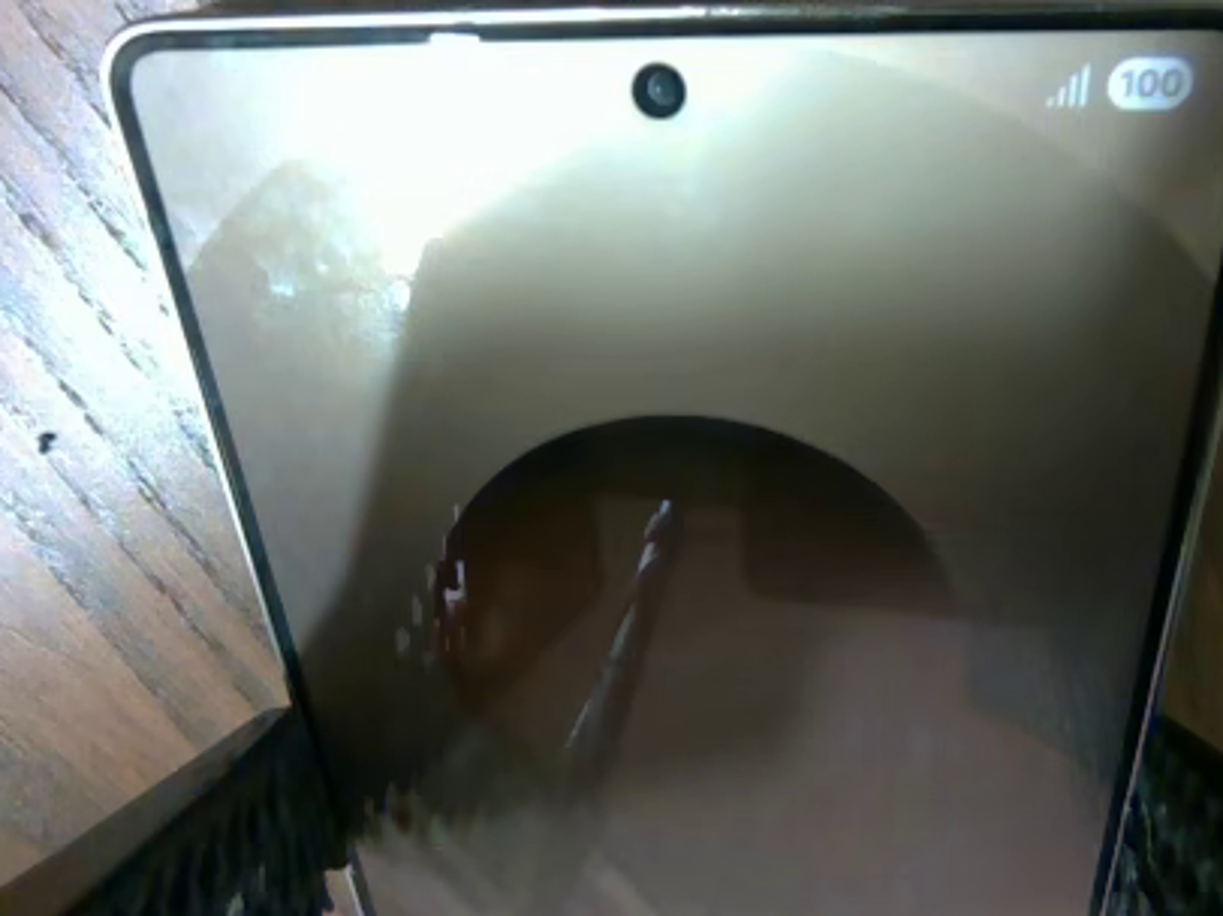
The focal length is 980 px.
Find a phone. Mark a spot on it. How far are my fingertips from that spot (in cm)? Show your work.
Where the fingertips would meet: pixel (730, 770), depth ≈ 9.5 cm
Phone: pixel (709, 305), depth ≈ 6.9 cm
Ahead = object depth - fingertip depth = 6.9 - 9.5 = -2.6 cm
Right of the fingertips ≈ -0.1 cm
Down from the fingertips ≈ -4.2 cm
Distance = sqrt(ahead^2 + right^2 + down^2) = sqrt((-2.6)^2 + (-0.1)^2 + (-4.2)^2) = 4.9 cm
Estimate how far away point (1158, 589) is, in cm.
7.8
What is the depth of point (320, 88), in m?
0.07
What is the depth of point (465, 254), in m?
0.07
